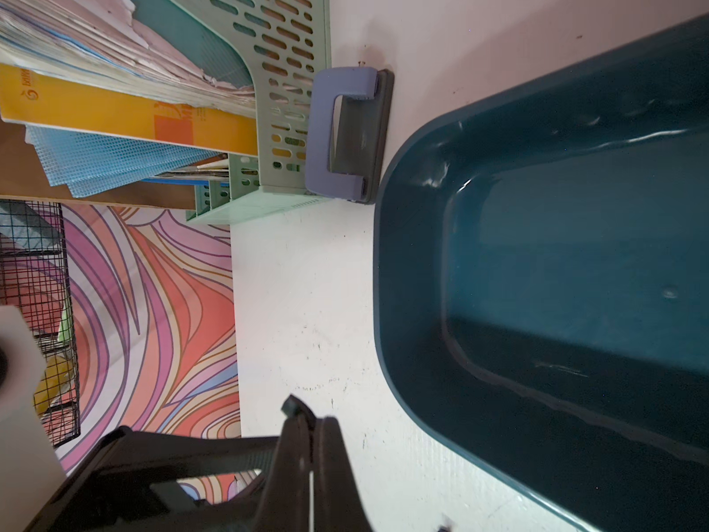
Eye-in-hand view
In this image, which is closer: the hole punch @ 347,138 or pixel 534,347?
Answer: The closer one is pixel 534,347.
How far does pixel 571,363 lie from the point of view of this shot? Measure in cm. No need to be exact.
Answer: That's 19 cm.
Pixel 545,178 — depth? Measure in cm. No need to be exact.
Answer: 19 cm.
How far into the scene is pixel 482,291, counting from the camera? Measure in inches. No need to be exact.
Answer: 9 in from the camera.
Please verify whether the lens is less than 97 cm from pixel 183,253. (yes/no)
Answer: yes
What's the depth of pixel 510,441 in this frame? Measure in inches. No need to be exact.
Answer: About 7 in from the camera.
